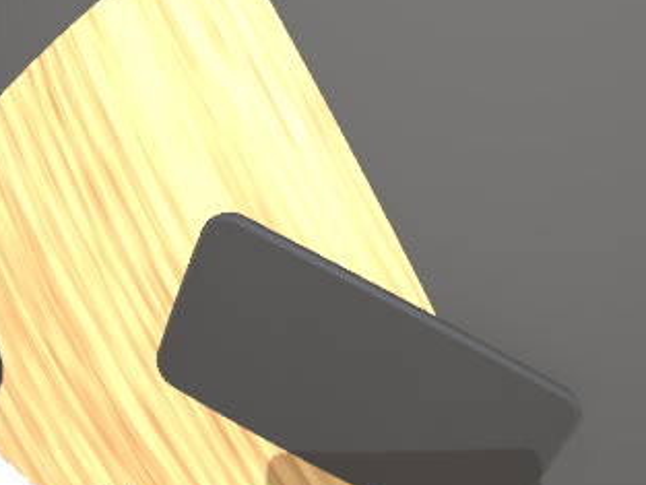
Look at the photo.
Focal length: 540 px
The phone at (360, 380) sits 6.9 in from the camera.
In this image, the depth of the spot at pixel (576, 116) is roughly 6.2 in.
Straight-line distance, the phone at (360, 380) to the spot at pixel (296, 205): 2.5 in.
